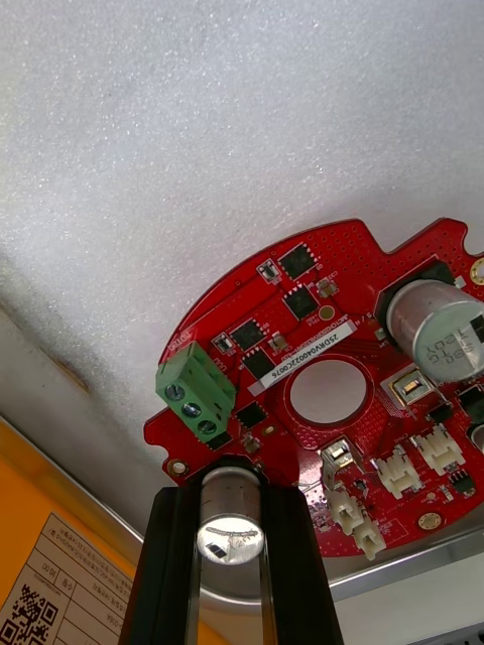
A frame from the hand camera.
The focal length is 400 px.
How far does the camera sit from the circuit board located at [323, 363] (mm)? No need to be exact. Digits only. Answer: 106
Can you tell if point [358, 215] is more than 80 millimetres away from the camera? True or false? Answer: true
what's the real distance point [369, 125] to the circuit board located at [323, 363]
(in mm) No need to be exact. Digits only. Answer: 61
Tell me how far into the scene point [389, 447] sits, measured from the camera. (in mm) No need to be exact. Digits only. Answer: 112
